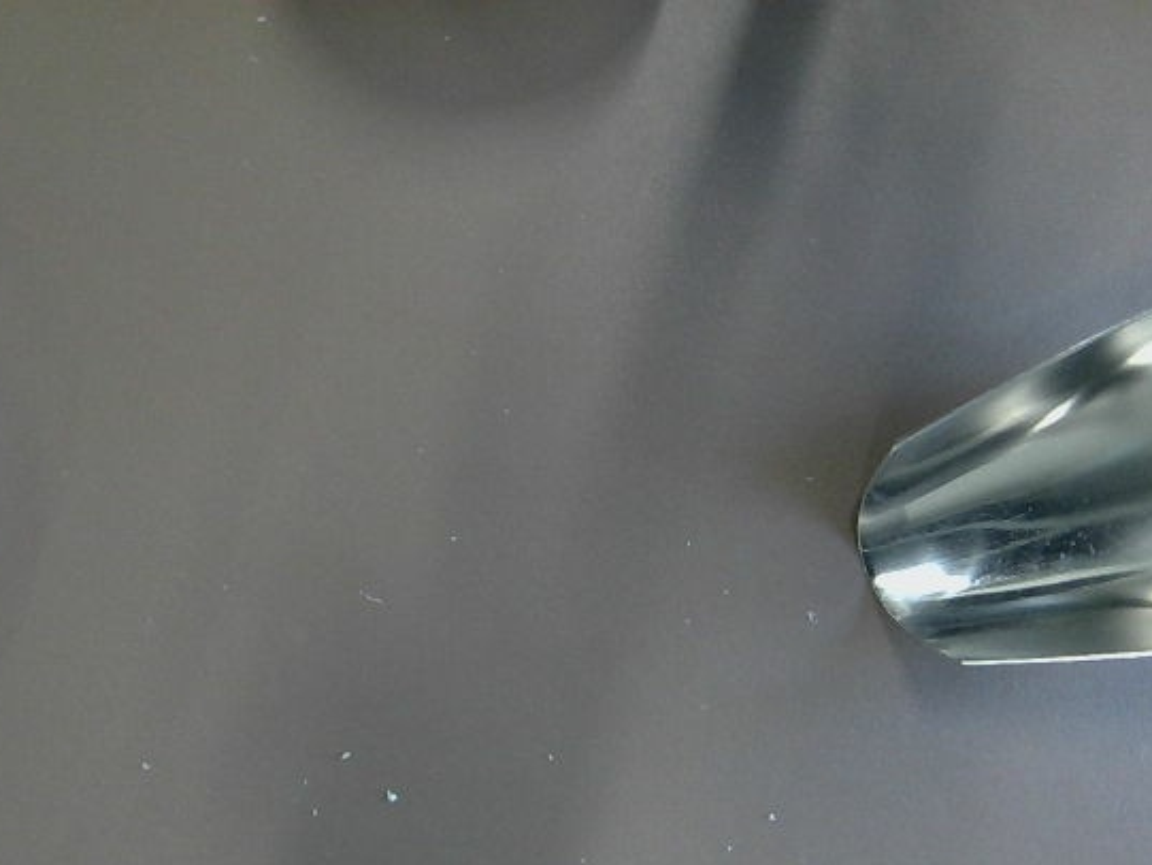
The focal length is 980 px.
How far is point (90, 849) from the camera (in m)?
0.317
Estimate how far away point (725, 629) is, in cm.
31.4
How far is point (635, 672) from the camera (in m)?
0.314
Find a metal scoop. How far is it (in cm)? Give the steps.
Position in the image: (1046, 523)
Edges: (1041, 365), (1052, 659)
Span in the image = sqrt((1052 - 1041)^2 + (659 - 365)^2) = 294 px
Actual span ≈ 8.8 cm
Depth = focal length * actual span / span in the image = 980 * 8.8 / 294 = 29.3 cm
